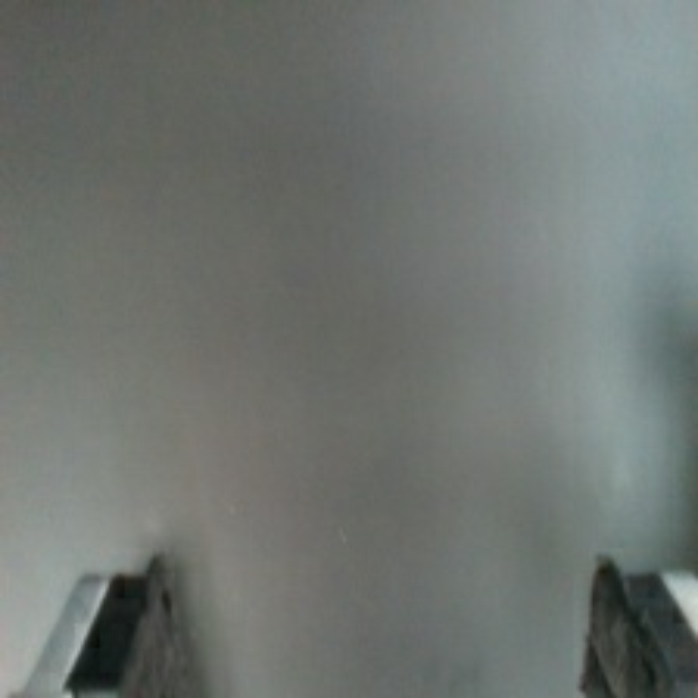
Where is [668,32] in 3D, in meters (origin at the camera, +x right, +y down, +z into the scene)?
(0.109, -0.061, 0.171)

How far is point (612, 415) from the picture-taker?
205 mm

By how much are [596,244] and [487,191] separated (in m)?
0.046

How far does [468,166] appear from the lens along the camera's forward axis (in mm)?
173

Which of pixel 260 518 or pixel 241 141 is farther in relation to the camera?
pixel 260 518

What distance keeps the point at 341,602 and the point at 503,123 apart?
126 mm

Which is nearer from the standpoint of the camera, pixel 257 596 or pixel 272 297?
pixel 272 297

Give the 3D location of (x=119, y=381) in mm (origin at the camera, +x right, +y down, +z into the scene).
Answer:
(-83, 8, 175)

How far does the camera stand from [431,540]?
208 millimetres

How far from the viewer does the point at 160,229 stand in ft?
0.541

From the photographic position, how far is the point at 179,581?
0.647 feet

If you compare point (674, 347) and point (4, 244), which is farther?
point (674, 347)

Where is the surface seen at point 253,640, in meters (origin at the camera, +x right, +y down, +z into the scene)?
(-0.042, 0.070, 0.208)

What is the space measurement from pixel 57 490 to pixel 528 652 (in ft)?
0.662

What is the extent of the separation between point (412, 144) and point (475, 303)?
43 millimetres

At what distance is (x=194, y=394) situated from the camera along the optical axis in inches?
7.08

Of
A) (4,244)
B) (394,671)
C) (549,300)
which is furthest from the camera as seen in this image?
(394,671)

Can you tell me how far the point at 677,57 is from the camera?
17.4 cm

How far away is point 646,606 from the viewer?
70 millimetres

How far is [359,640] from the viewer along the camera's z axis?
8.46 inches

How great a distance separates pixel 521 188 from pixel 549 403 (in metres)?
0.054

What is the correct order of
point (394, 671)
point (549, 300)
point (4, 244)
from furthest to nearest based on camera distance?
point (394, 671)
point (549, 300)
point (4, 244)

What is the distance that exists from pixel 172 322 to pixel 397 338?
8.1 cm
